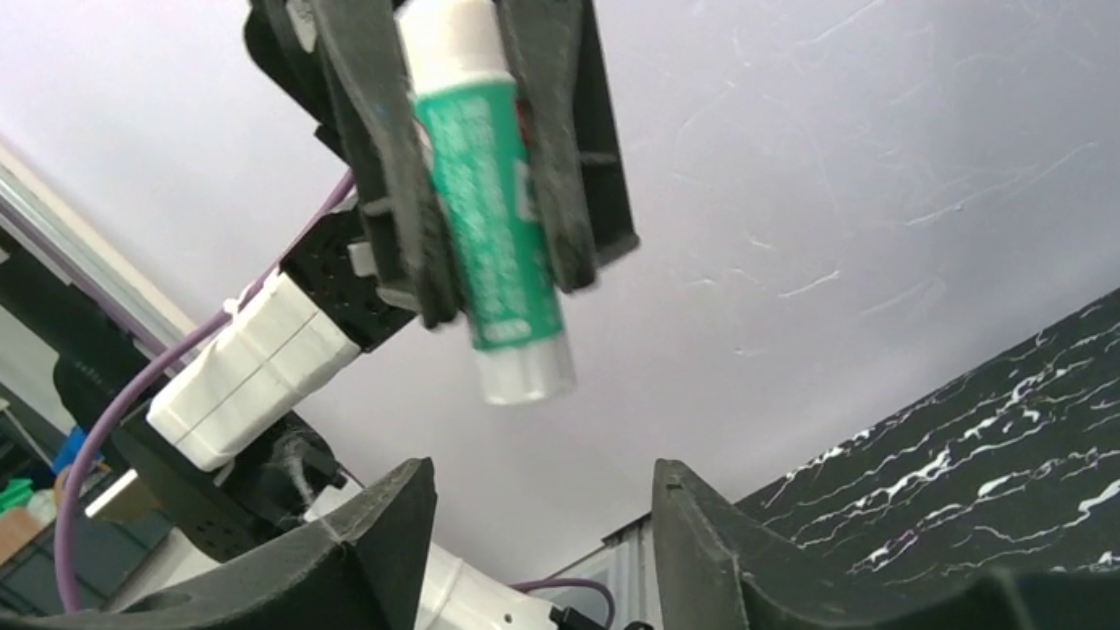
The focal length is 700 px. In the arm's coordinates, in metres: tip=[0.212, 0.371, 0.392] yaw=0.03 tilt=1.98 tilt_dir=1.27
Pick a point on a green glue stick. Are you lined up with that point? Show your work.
Green glue stick: pixel (491, 188)
Where the gripper would land if lowered vertically: below the image
Error right in the image: about 0.029 m
Error up in the image: about -0.004 m
Image right, in the arm's axes = (cos(yaw), sin(yaw)) = (cos(0.03), sin(0.03)) = (1.000, 0.030)
Image up, in the arm's axes = (-sin(yaw), cos(yaw)) = (-0.030, 1.000)
Move = error right * image right + error up * image up = 0.029 * (1.000, 0.030) + (-0.004) * (-0.030, 1.000) = (0.029, -0.003) m
Goal = tip + move = (0.212, 0.371) + (0.029, -0.003) = (0.241, 0.368) m
Length of the move = sqrt(0.029^2 + (-0.003)^2) = 0.029 m
Lined up (within 0.02 m)? 0.029 >= 0.02, so no
